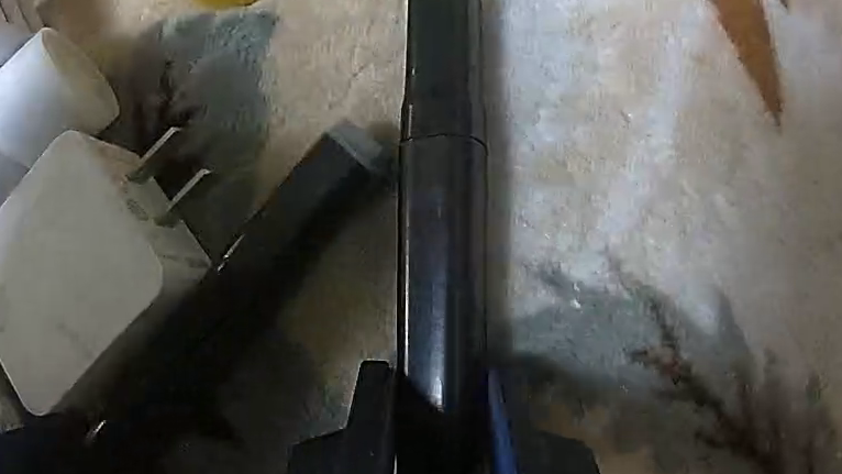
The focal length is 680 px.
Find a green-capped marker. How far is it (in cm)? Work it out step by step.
Location: (439, 210)
Edges: (397, 337), (487, 337)
Size in pixels = 487 − 397 = 90 px
Physical size ≈ 1.6 cm
Distance = focal length × physical size / size in pixels = 680 × 1.6 / 90 = 12.1 cm
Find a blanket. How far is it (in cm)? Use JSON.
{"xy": [829, 166], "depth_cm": 11.7}
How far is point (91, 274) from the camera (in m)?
0.122
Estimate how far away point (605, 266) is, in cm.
12.3
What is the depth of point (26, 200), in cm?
12.8
